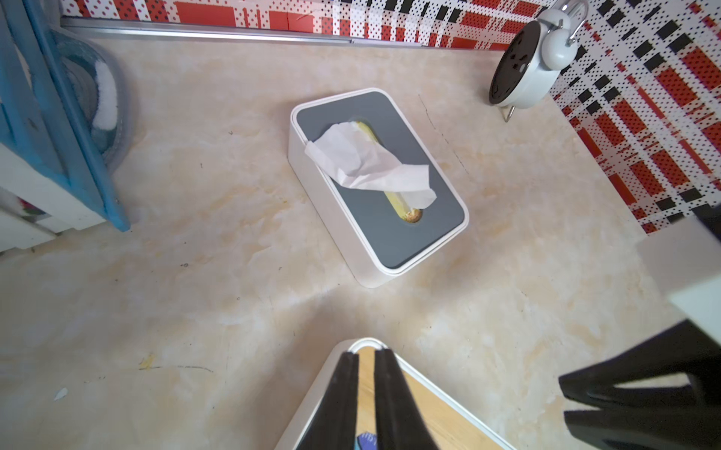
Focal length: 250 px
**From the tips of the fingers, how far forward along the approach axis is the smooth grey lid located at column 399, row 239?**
13.3 centimeters

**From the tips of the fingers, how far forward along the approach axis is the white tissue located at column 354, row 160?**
16.6 centimeters

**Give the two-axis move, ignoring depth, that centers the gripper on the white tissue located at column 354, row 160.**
left 0.9 centimeters, then up 3.2 centimeters

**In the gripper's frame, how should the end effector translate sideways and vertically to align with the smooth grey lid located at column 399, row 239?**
right 3.2 centimeters, then down 2.7 centimeters

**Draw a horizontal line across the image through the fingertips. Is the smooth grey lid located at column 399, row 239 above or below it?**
above

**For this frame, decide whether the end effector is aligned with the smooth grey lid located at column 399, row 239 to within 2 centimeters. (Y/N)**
N

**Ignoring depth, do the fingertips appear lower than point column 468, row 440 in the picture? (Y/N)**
N

